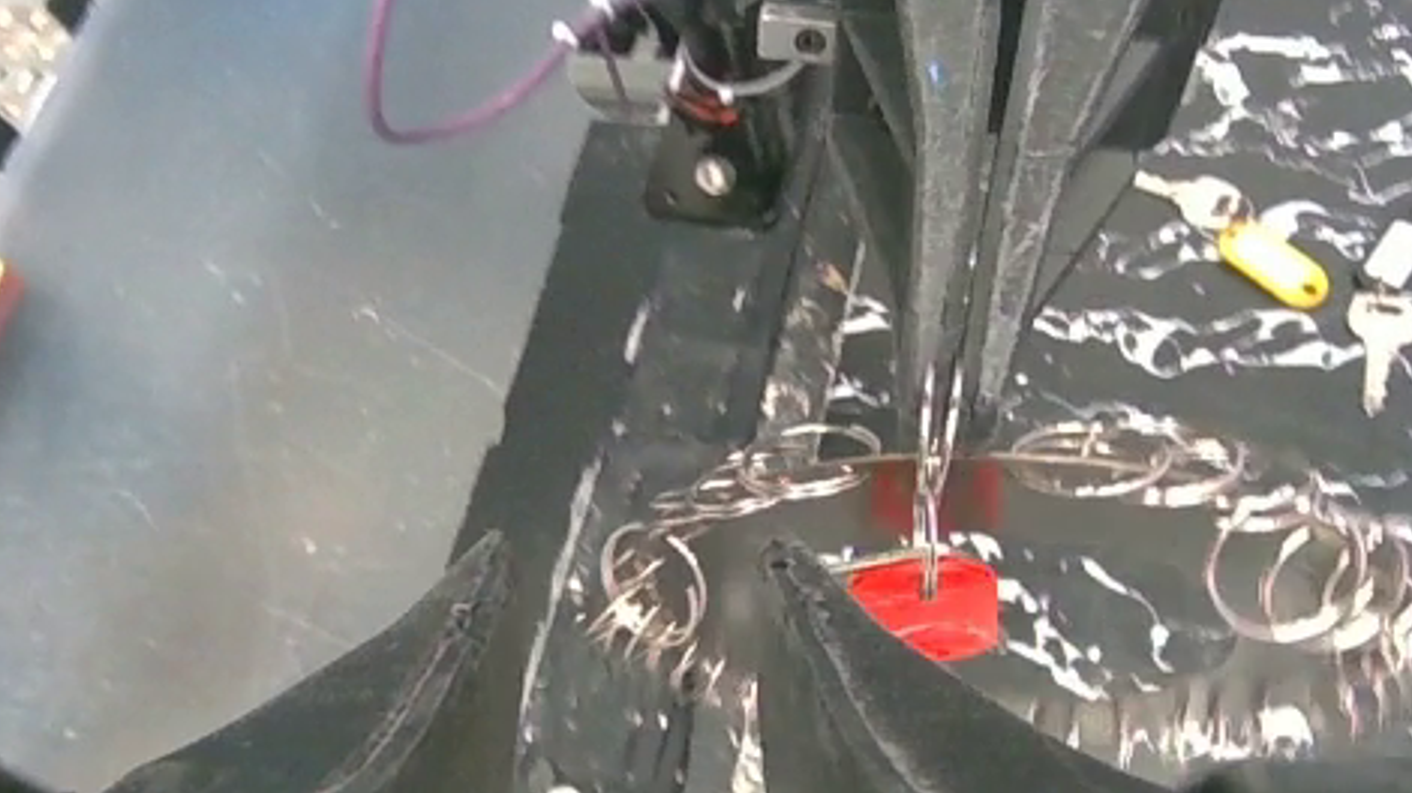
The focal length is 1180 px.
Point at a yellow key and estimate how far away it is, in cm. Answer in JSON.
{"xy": [1254, 247], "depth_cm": 50.5}
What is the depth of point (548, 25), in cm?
66.5
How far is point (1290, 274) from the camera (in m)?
0.50
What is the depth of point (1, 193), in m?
0.72
